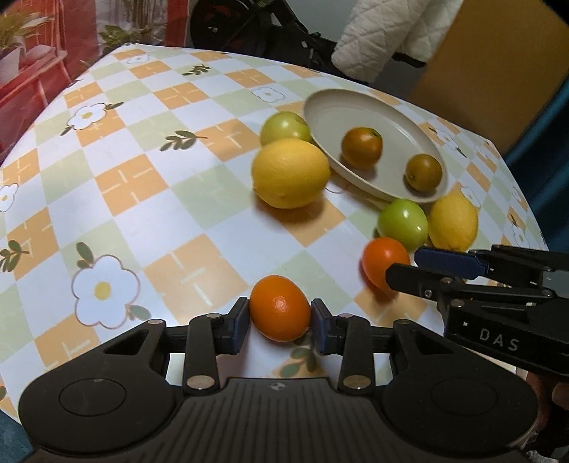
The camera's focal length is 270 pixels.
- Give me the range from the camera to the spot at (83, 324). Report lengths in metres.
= 0.144
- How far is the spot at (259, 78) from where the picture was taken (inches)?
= 13.4
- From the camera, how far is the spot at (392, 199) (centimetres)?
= 23.6
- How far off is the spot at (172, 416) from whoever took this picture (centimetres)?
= 4.7
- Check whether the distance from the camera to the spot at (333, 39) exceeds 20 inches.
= yes
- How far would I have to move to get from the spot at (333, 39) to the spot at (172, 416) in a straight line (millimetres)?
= 1431
